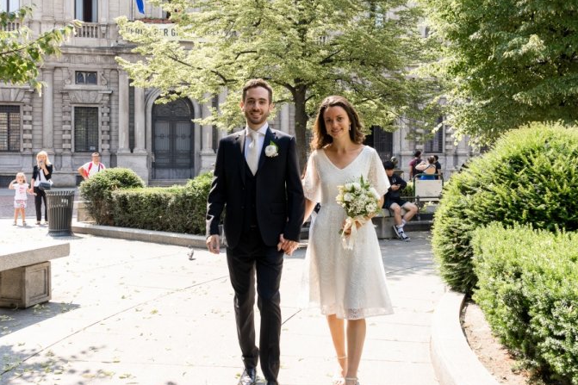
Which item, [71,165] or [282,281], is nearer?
[282,281]

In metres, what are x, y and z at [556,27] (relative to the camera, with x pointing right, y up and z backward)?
(6.70, 4.12, -15.22)

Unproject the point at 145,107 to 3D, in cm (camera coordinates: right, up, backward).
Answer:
(-759, 451, -3323)

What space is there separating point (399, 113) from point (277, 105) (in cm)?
398

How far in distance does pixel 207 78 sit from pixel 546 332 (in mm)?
13969

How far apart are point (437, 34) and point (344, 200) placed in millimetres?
14541

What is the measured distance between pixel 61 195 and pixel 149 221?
2186mm

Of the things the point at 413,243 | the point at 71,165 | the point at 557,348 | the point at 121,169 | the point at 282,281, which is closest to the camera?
the point at 557,348

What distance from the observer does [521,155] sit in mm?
6527

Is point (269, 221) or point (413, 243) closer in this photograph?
point (269, 221)

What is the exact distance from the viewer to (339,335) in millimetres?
4506

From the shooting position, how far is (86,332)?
623 centimetres

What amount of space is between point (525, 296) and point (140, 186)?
43.3ft

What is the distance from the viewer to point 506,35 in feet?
49.1

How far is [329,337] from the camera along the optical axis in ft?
19.8

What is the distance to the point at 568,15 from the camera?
589 inches

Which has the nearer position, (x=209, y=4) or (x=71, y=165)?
(x=209, y=4)

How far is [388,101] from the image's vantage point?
18.2 metres

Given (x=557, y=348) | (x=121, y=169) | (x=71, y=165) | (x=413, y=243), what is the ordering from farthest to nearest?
(x=71, y=165), (x=121, y=169), (x=413, y=243), (x=557, y=348)

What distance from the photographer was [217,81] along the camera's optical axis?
17.0 m

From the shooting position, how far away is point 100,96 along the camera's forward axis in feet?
108

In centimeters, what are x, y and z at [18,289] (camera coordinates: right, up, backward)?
(-306, -110, -722)

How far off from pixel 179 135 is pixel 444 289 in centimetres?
2740
